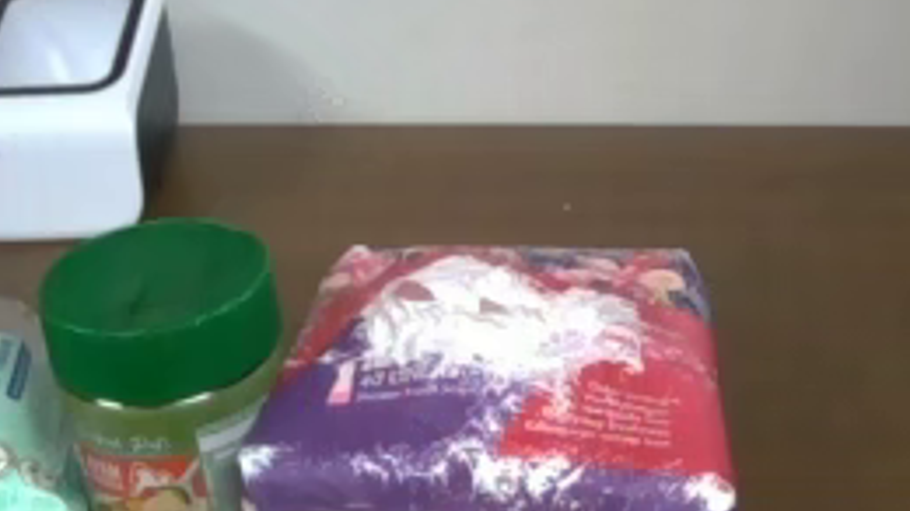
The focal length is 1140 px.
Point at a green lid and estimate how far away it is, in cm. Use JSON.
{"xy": [159, 309], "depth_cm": 30.9}
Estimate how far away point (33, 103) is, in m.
0.505
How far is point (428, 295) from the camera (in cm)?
33.4
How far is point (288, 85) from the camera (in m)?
0.633
